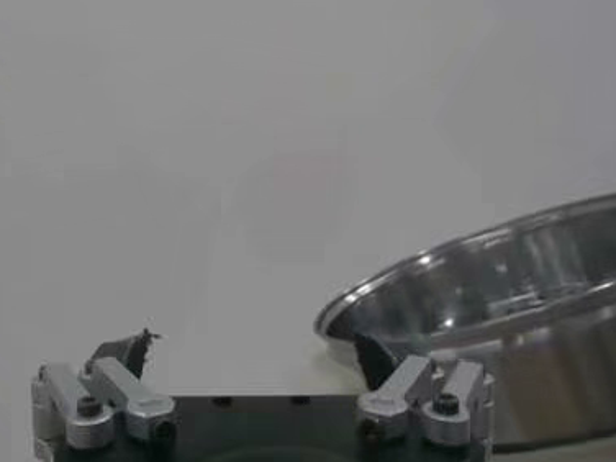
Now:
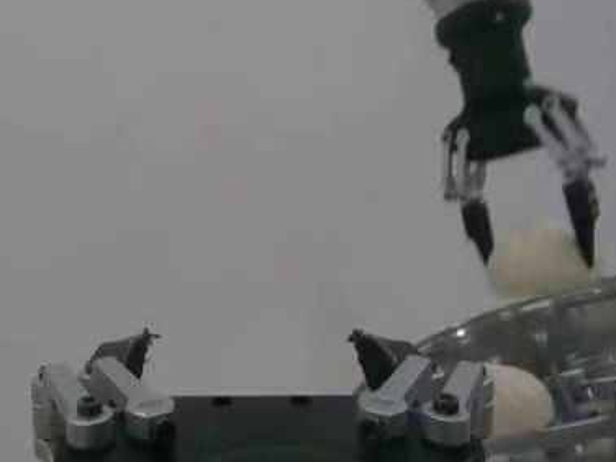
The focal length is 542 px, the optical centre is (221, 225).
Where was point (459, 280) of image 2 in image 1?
[427, 218]
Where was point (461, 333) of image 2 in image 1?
[425, 260]
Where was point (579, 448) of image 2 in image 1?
[520, 338]
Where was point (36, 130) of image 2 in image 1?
[6, 67]
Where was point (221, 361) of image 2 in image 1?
[197, 297]
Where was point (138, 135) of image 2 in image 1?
[110, 73]
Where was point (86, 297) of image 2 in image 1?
[61, 235]
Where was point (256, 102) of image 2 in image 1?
[229, 40]
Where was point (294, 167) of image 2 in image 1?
[267, 107]
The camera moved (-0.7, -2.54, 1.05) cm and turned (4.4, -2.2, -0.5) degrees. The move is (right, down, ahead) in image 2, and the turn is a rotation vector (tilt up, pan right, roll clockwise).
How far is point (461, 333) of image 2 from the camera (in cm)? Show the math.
In image 1: (425, 260)
Lens distortion: small
Corrected for the turn = (425, 260) rotated by (-4.4, 2.2, 0.5) degrees = (450, 305)
Shift in y = 305 - 333 = -28 px
Pixels from centre = 305 - 225 = 80 px
Depth = (focal length * move down - pixels from centre * move ahead) / shift = (542 * (-2.54) - 80 * 1.05) / (-28) = (-1376.68 - 84) / (-28) = -1460.68 / (-28) = 52.2 cm
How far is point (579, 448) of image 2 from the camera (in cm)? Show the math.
In image 1: (520, 338)
Lens distortion: small
Corrected for the turn = (520, 338) rotated by (-4.4, 2.2, 0.5) degrees = (553, 388)
Shift in y = 388 - 448 = -60 px
Pixels from centre = 388 - 225 = 163 px
Depth = (focal length * move down - pixels from centre * move ahead) / shift = (542 * (-2.54) - 163 * 1.05) / (-60) = (-1376.68 - 171.15) / (-60) = -1547.83 / (-60) = 25.8 cm
